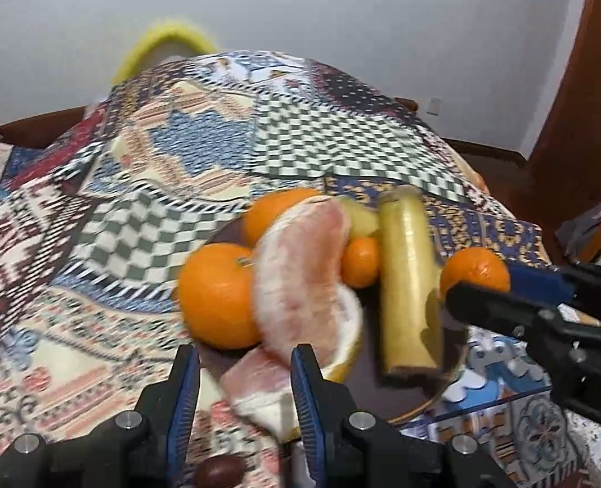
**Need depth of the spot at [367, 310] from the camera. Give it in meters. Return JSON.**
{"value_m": 0.23}

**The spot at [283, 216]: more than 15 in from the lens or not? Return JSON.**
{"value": false}

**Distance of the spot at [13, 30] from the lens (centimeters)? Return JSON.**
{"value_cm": 79}

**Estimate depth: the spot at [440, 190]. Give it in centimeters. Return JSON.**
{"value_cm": 39}

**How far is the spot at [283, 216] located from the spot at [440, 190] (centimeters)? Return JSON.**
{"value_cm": 28}

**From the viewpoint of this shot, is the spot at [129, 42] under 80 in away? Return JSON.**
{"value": true}

